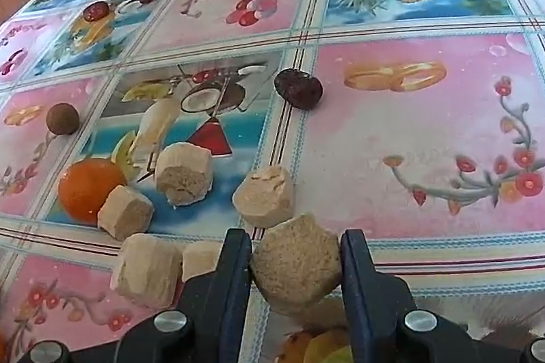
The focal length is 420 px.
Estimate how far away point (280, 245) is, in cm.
10.9
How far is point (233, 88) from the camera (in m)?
0.240
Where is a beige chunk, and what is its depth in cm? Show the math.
Location: (183, 167)
Edges: (155, 174), (212, 174)
Size in pixels = 212 − 155 = 57 px
Actual size ≈ 2.5 cm
Distance from the camera = focal length × actual size ÷ size in pixels = 420 × 2.5 ÷ 57 = 18.4 cm
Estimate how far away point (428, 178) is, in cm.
16.8
